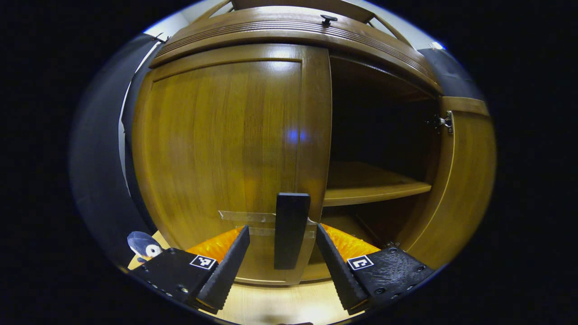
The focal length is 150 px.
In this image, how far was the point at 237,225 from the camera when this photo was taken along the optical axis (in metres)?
0.16

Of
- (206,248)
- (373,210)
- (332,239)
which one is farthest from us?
(373,210)

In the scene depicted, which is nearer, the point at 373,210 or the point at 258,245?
the point at 258,245

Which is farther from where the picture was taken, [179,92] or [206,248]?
[179,92]

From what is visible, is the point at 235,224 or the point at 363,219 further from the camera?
the point at 363,219

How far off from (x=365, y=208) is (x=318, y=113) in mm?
481

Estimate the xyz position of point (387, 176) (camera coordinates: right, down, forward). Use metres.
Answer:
(0.208, 0.031, 0.247)

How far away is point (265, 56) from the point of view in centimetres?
11.5

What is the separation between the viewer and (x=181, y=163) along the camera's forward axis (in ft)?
0.45

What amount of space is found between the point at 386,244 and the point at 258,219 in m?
0.40

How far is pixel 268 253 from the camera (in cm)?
17.6

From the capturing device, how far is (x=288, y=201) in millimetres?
127

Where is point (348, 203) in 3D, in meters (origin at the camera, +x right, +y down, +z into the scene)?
(0.076, 0.056, 0.161)

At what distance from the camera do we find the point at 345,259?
74mm

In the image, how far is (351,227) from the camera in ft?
1.42

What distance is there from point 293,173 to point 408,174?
281mm

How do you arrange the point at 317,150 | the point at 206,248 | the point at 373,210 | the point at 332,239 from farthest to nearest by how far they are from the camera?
the point at 373,210 → the point at 317,150 → the point at 332,239 → the point at 206,248

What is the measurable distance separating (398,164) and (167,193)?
0.46m

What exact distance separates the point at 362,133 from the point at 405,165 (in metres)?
0.18

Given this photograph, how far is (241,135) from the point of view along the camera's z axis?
138 mm

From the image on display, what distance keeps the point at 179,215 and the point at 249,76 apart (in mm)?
223

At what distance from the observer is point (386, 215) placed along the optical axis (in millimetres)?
323

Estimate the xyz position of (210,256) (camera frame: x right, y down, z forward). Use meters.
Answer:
(-0.057, 0.078, 0.075)
